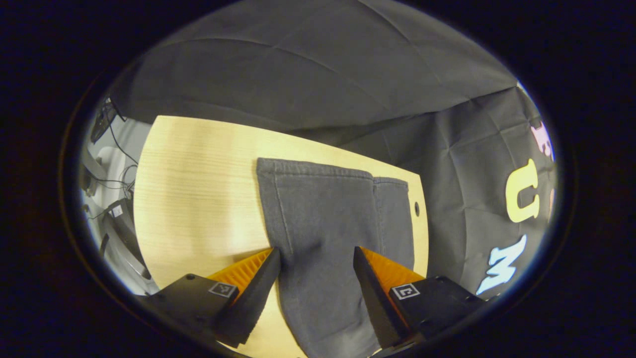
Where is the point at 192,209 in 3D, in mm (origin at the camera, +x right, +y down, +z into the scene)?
(-140, 35, 136)

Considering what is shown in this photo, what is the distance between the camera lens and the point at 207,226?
0.459 ft

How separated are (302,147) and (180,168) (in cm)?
19.8

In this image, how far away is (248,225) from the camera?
0.17 meters

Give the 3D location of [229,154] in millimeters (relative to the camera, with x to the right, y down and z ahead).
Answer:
(-116, -41, 186)

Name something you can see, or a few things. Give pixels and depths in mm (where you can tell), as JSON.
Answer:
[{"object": "jeans", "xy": [323, 224]}, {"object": "cuffs", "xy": [338, 174]}, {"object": "table", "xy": [198, 189], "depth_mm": 149}]

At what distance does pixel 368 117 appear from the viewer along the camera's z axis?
0.97 metres

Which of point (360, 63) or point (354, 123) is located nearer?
point (360, 63)

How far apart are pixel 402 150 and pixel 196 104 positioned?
1339 millimetres

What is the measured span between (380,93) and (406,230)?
2.681 feet

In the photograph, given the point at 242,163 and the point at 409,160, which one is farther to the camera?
the point at 409,160

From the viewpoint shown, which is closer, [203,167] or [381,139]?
[203,167]

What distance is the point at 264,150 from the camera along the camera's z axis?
0.22 m

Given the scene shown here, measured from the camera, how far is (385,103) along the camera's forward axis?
80.6 cm

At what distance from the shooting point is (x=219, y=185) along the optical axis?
168 millimetres

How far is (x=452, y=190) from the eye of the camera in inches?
26.04

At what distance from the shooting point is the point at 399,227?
365 millimetres

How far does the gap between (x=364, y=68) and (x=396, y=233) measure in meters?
0.79
